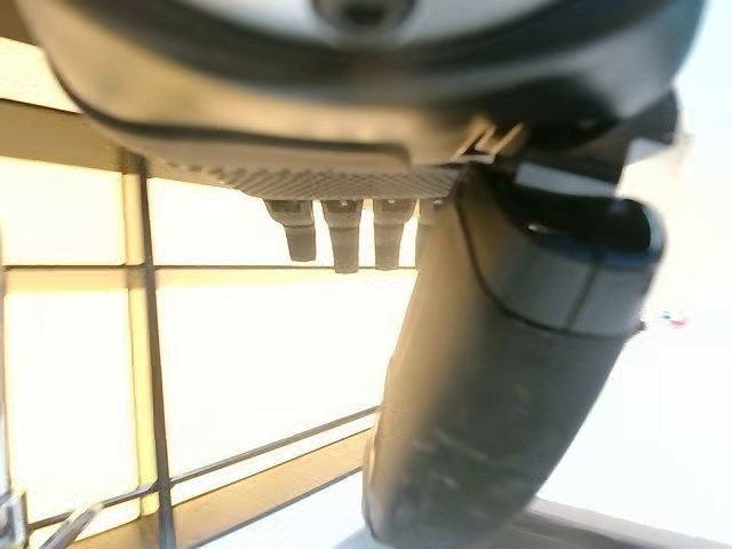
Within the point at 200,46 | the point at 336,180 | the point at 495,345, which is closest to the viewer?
the point at 200,46

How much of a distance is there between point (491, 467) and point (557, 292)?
0.039 m

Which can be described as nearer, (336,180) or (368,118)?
(368,118)

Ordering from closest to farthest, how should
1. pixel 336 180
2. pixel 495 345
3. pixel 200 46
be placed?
pixel 200 46 → pixel 495 345 → pixel 336 180

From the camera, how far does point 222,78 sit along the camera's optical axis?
0.137 ft

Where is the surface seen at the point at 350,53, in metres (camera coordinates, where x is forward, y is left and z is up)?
(0.040, 0.004, 0.027)

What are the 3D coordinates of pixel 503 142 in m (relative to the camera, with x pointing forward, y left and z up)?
(0.053, -0.018, 0.022)

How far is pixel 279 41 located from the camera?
0.039m

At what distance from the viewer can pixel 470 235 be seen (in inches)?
2.30

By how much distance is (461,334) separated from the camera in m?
0.062

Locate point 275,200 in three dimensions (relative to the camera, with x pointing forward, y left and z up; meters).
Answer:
(0.106, 0.033, 0.027)

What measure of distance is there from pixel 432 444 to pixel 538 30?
0.070 metres

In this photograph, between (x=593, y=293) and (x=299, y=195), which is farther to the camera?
(x=299, y=195)

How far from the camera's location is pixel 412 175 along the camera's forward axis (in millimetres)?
72

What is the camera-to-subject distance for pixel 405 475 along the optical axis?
8.0 centimetres

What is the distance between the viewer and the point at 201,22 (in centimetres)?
3.8

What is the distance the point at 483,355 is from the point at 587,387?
18 mm

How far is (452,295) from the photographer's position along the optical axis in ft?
0.203

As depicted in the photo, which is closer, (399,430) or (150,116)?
(150,116)

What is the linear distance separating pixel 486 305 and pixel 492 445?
1.13 inches

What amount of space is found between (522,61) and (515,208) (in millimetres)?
20

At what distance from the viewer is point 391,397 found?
0.266 ft

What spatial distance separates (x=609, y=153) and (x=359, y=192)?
0.054 meters
